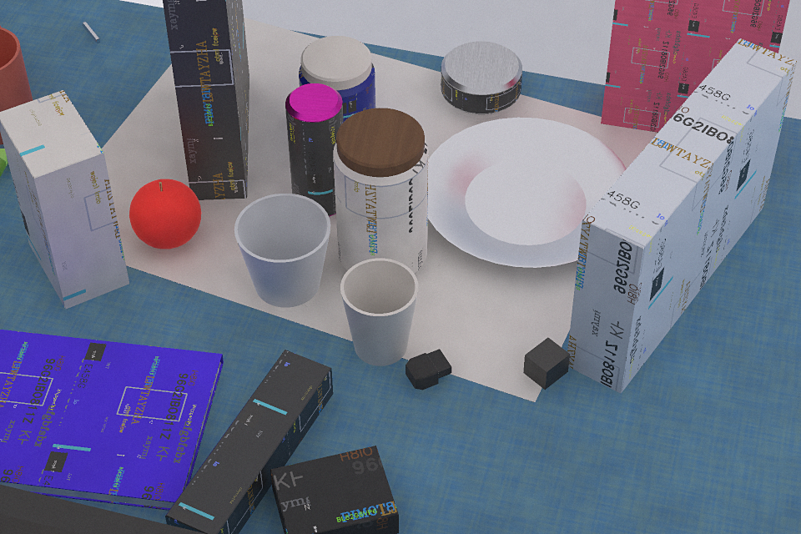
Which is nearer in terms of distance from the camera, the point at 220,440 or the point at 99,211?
the point at 220,440

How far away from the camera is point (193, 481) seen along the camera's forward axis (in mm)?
1294

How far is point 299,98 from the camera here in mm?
1468

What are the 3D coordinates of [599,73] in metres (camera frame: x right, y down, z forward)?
(0.337, -0.328, 2.688)

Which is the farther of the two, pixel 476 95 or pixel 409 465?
pixel 476 95

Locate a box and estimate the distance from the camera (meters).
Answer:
[335, 496], 1.294 meters

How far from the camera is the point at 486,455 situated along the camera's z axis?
1357mm

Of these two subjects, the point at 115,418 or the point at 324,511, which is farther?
the point at 115,418

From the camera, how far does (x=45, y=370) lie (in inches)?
55.36

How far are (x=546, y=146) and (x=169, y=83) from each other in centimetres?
40.8

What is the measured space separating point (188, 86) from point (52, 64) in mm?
314

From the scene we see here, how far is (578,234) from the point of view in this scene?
1524mm

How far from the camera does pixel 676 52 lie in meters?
1.551

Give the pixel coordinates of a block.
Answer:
(546,363)

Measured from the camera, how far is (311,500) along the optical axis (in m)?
1.292

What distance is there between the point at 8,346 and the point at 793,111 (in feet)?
5.234

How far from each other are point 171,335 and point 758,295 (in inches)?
21.49

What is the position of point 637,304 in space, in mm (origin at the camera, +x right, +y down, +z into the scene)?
(197, 32, 1319)

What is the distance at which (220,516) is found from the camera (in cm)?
127.1
